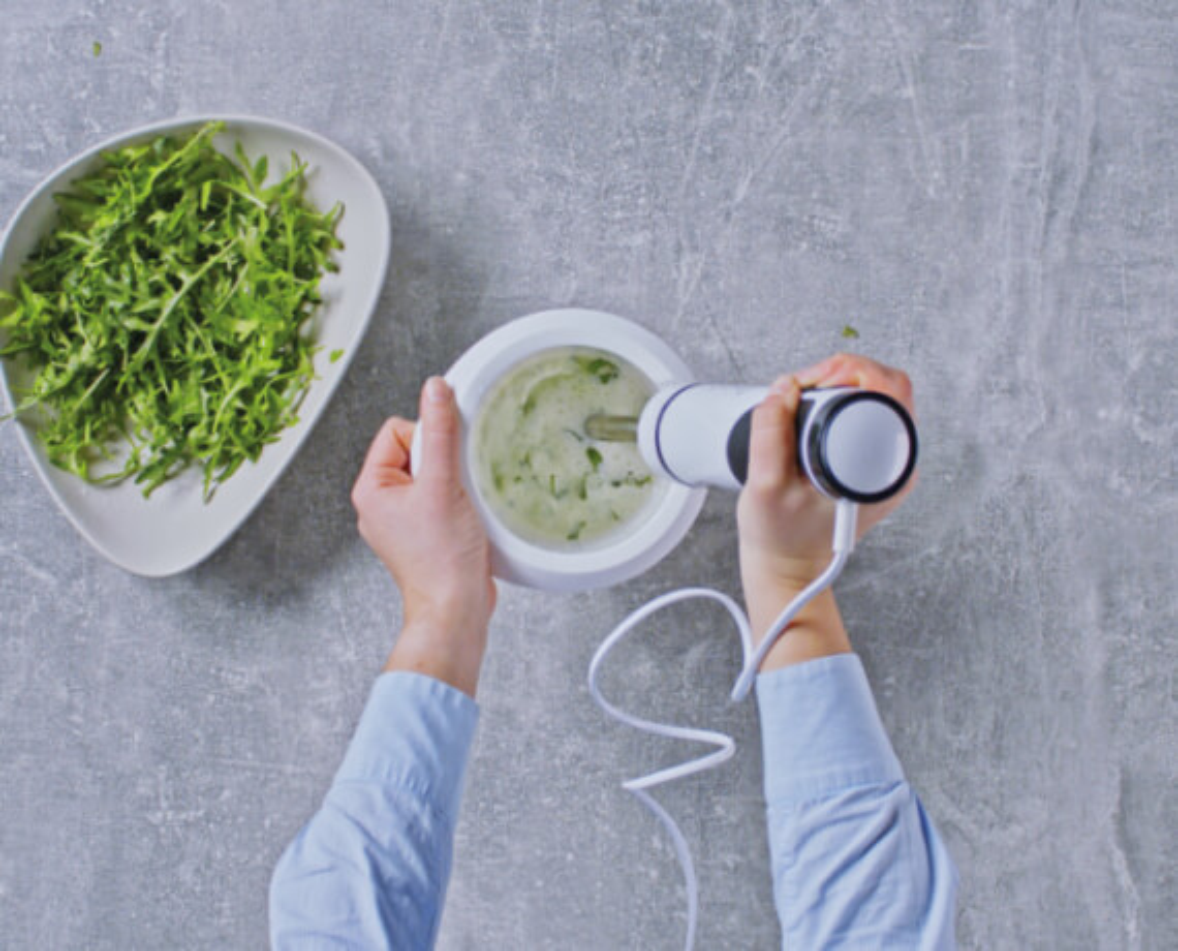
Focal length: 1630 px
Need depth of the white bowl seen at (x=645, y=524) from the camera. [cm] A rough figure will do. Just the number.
105
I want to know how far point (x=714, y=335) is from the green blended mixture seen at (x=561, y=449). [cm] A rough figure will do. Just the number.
19
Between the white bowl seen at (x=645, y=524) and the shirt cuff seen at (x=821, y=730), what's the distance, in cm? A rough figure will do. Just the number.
17
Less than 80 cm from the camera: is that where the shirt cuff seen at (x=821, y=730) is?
no
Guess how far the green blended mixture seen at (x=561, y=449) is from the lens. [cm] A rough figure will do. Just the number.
107
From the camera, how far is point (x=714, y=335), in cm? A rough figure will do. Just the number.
120
